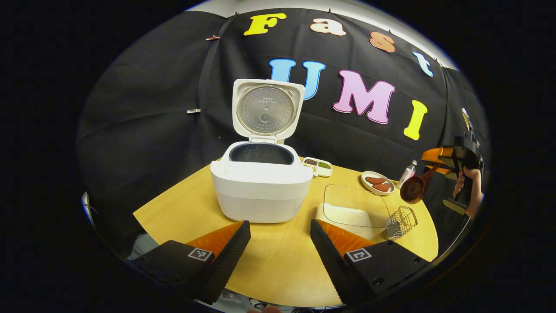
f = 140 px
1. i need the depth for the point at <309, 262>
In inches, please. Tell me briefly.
Roughly 9 in.
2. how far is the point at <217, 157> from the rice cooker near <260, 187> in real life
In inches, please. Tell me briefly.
34 in
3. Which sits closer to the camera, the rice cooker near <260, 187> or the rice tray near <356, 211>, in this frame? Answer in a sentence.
The closer one is the rice cooker.
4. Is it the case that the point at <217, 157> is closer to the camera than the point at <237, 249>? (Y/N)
N
